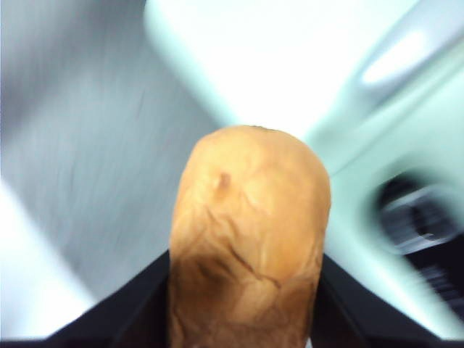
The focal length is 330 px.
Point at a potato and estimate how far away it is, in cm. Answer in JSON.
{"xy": [250, 239], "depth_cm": 8.4}
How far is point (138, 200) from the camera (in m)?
0.298
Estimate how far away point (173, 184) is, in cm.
29.2
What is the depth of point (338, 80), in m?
0.187
